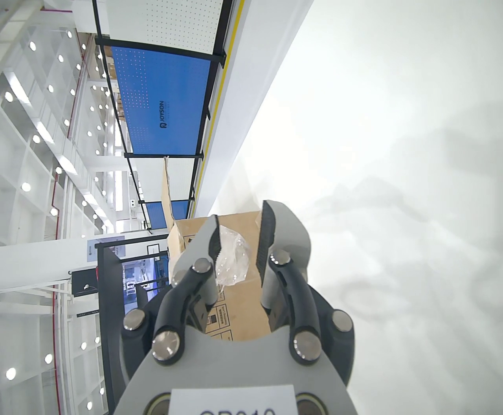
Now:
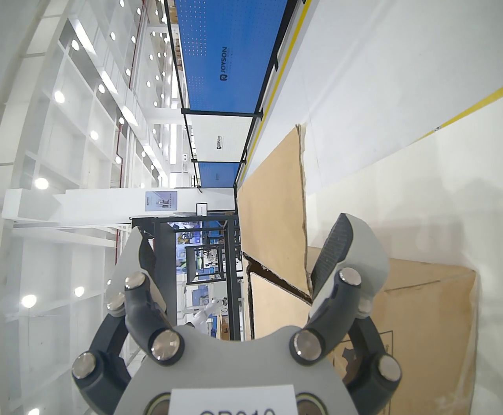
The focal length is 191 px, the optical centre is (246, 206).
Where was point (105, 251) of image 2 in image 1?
[39, 320]
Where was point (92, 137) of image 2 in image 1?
[24, 189]
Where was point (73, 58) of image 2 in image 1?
[5, 110]
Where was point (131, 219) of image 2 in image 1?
[70, 273]
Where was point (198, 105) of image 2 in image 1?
[141, 150]
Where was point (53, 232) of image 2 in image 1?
out of view
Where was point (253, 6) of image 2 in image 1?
[184, 68]
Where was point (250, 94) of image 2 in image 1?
[190, 137]
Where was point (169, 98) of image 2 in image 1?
[112, 146]
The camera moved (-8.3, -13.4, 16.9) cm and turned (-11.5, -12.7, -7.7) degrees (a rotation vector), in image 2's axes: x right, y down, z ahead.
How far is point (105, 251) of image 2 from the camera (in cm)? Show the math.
In image 1: (39, 320)
Lens distortion: too large to triangulate
Depth by eye ≈ 437.0 cm
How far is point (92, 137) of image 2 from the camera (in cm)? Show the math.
In image 1: (24, 189)
Lens distortion: too large to triangulate
Depth by eye ≈ 411.8 cm
